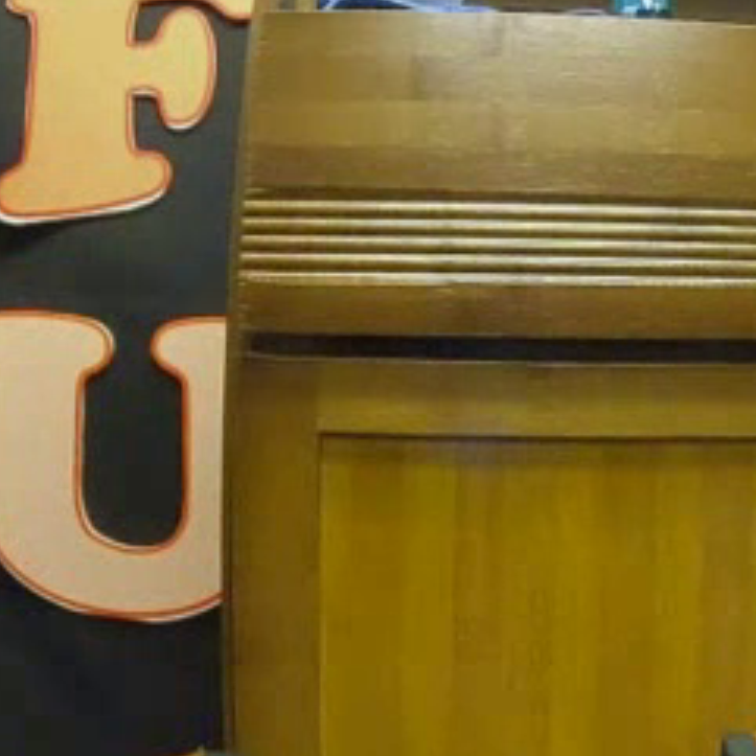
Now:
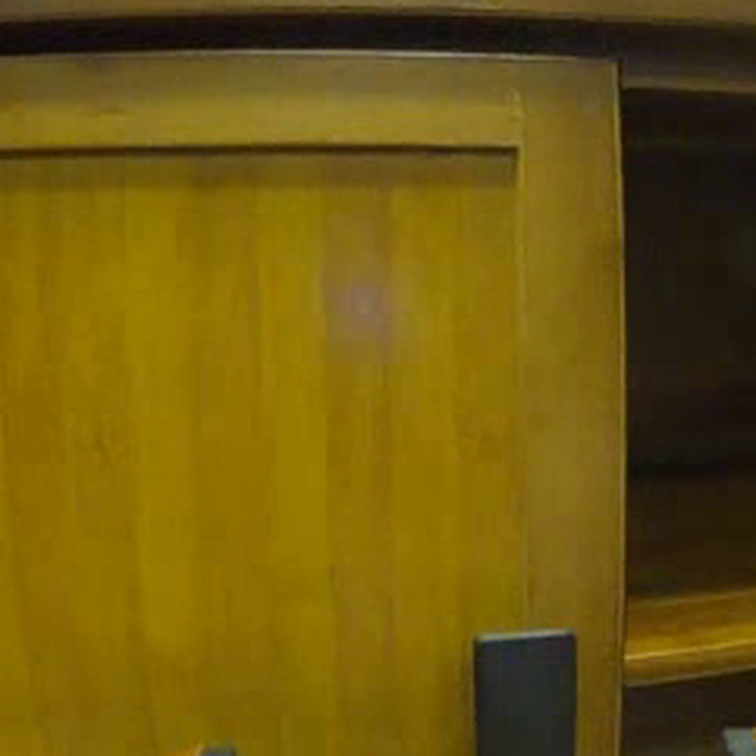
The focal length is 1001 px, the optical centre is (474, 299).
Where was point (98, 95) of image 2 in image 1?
[538, 396]
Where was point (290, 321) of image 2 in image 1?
[679, 567]
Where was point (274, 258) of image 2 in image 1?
[670, 522]
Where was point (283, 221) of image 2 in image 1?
[677, 494]
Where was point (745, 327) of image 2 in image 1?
out of view
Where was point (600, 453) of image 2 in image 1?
out of view
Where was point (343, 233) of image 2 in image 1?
[720, 503]
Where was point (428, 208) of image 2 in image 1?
out of view
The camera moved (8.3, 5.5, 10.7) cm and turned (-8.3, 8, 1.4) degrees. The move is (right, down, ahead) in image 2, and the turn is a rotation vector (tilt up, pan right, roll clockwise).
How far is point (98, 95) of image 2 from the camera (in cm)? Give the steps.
Match in image 1: (538, 396)
Lens distortion: too large to triangulate
Depth by eye ≈ 27.6 cm
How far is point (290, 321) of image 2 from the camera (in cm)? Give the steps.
Match in image 1: (679, 567)
Lens distortion: too large to triangulate
Depth by eye ≈ 28.9 cm
